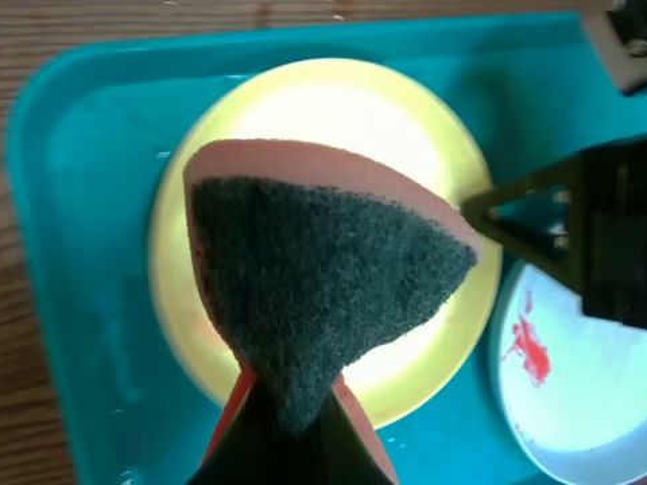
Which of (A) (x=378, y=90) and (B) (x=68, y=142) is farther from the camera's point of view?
(A) (x=378, y=90)

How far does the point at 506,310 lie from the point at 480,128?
11.2 centimetres

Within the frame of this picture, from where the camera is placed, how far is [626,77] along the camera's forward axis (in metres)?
0.183

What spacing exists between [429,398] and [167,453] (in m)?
0.145

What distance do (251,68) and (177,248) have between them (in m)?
0.099

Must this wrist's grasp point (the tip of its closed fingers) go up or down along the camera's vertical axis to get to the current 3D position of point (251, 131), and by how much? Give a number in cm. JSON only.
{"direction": "up", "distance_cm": 9.0}

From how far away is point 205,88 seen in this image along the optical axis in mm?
214

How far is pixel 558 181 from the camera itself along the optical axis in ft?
0.674

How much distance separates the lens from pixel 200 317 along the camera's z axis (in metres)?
0.215

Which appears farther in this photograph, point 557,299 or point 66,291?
point 557,299

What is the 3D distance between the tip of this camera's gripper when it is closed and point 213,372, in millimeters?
132

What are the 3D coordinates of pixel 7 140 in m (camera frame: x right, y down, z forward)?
(-0.133, -0.043, 0.173)

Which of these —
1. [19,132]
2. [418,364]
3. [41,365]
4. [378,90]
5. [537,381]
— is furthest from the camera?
[537,381]

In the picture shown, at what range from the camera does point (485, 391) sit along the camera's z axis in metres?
0.282

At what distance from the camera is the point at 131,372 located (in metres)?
0.208

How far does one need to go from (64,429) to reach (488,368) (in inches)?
9.56

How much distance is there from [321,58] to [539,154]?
15.9 centimetres

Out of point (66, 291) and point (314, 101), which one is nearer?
point (66, 291)

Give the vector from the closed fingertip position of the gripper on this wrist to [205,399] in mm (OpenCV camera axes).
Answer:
(-52, 47, 126)

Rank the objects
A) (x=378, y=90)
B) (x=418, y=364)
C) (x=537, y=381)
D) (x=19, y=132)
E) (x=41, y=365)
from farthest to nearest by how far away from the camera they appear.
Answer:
(x=537, y=381) → (x=418, y=364) → (x=378, y=90) → (x=41, y=365) → (x=19, y=132)

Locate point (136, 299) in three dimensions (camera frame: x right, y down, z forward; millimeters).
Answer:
(-91, 28, 207)

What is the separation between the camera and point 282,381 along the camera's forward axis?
0.244 feet

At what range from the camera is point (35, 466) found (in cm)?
19.7

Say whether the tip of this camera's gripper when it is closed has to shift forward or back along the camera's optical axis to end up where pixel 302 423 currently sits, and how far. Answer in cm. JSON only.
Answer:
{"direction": "back", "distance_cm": 2.2}

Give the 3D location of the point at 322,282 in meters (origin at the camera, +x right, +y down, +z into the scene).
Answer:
(0.000, 0.007, 0.073)

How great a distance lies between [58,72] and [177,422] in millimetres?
174

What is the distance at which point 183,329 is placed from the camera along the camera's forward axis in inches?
8.25
